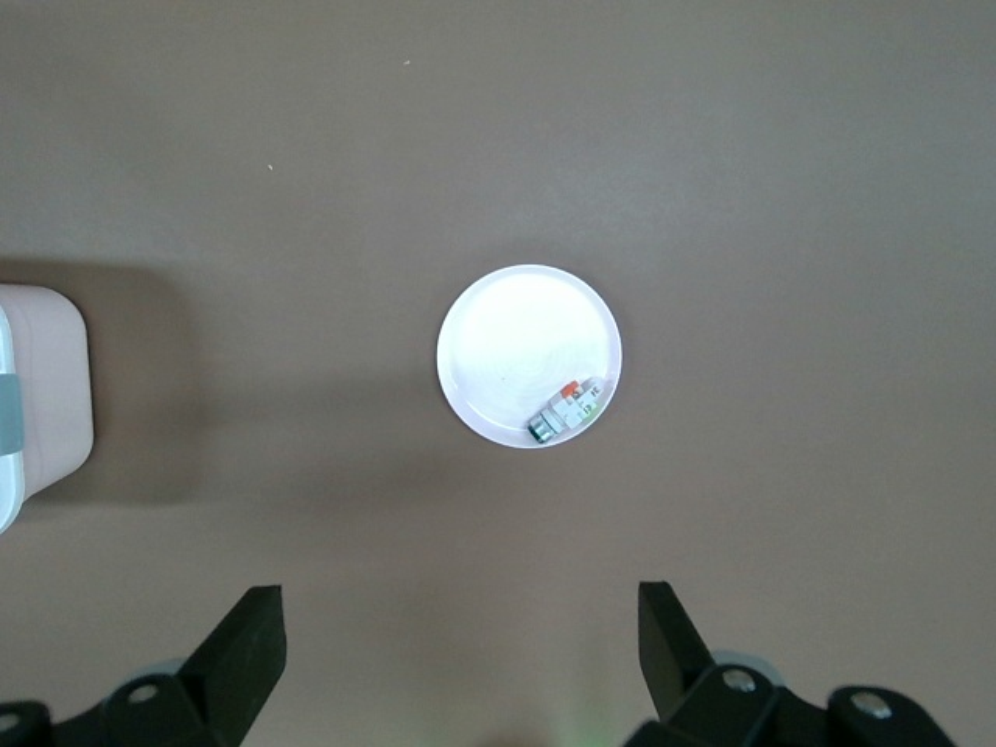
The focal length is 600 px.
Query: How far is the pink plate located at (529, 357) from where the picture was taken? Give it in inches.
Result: ~24.1 in
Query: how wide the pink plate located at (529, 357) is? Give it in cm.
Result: ~18.5 cm
